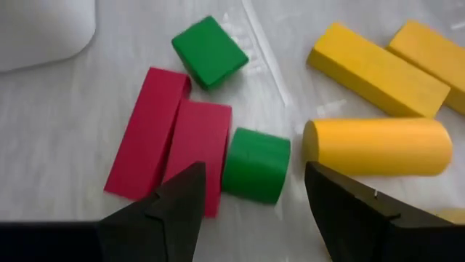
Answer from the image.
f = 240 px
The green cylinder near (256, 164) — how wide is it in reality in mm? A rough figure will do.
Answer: 30 millimetres
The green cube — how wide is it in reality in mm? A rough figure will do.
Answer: 31 millimetres
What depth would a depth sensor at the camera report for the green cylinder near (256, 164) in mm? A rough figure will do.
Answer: 116 millimetres
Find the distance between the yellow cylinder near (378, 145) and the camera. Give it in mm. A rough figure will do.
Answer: 109 millimetres
